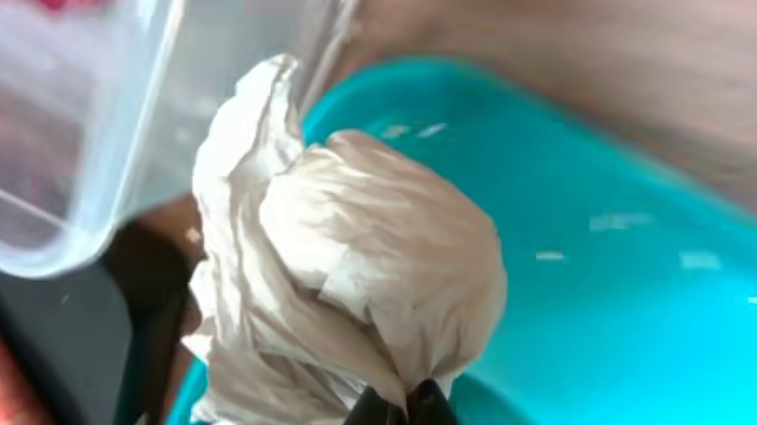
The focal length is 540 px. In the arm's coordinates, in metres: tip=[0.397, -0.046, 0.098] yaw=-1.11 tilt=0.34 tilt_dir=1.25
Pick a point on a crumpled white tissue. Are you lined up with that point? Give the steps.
Crumpled white tissue: at (346, 269)
Spot straight below the gripper: (473, 245)
Offset right in the image ≈ -0.011 m
Offset up in the image ≈ 0.023 m (measured parallel to the ground, though from here the point appears below the landing spot)
Image right, in the arm's axes = (cos(yaw), sin(yaw)) = (cos(-1.11), sin(-1.11)) = (0.445, -0.896)
Image up, in the arm's axes = (-sin(yaw), cos(yaw)) = (0.896, 0.445)
Move = offset right × image right + offset up × image up = -0.011 × (0.445, -0.896) + 0.023 × (0.896, 0.445) = (0.016, 0.020) m
Target = tip + move = (0.397, -0.046) + (0.016, 0.020) = (0.413, -0.026) m
Distance to move = √(0.016² + 0.020²) = 0.026 m
Lined up (within 0.02 m)? 0.026 ≥ 0.02, so no
